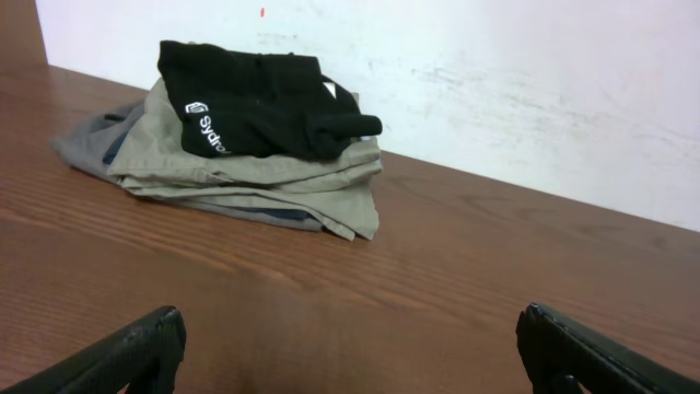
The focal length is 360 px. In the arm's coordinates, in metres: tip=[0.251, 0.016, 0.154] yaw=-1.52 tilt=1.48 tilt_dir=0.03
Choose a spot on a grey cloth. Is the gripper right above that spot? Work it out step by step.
Grey cloth: at (81, 148)
Spot straight below the gripper: below the picture
Error right in the picture ≈ -0.259 m
Error up in the picture ≈ 0.277 m
Picture right, in the arm's axes = (cos(yaw), sin(yaw)) = (cos(-1.52), sin(-1.52)) = (0.051, -0.999)
Picture up, in the arm's axes = (-sin(yaw), cos(yaw)) = (0.999, 0.051)
Move = error right × picture right + error up × picture up = -0.259 × (0.051, -0.999) + 0.277 × (0.999, 0.051) = (0.264, 0.273) m
Target = tip + move = (0.251, 0.016) + (0.264, 0.273) = (0.515, 0.289) m
Distance to move = √(0.264² + 0.273²) = 0.380 m
Lined up (within 0.02 m)? 0.380 ≥ 0.02, so no
